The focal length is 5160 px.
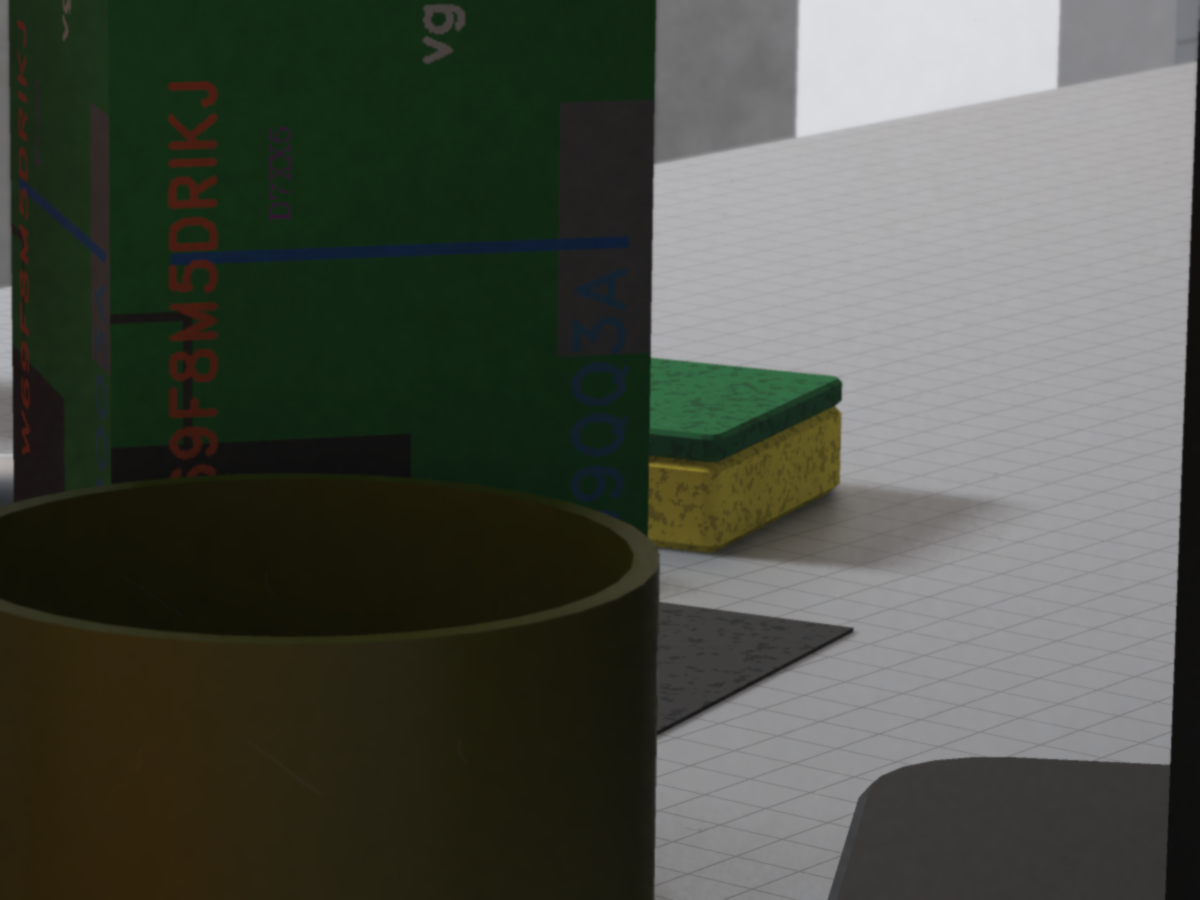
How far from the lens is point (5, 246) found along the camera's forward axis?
169.15 inches

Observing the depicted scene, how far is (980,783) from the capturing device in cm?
88.8

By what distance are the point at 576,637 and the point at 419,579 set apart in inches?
2.64

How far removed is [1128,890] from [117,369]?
253 mm

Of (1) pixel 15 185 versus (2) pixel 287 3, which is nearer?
(2) pixel 287 3

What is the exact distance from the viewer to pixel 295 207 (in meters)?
0.638

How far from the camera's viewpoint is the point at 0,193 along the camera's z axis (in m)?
4.285

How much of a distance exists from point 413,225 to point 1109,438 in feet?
1.940

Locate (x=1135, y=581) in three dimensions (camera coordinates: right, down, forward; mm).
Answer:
(112, 27, 1076)

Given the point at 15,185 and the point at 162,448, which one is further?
the point at 15,185

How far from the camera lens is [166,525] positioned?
24.82 inches

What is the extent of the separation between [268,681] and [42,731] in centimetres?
2.8

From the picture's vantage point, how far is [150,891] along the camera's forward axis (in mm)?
562

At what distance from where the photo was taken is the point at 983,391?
1.268 meters

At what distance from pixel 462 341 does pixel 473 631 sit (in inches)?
3.69

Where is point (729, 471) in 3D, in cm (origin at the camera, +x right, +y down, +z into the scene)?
(2.7, 0.5, 109.5)

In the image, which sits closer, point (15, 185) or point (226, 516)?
point (226, 516)

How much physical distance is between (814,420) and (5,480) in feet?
0.634

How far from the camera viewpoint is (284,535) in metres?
0.635

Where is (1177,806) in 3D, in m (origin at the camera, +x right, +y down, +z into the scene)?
(0.085, 0.053, 0.763)

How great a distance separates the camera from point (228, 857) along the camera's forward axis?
0.559 metres
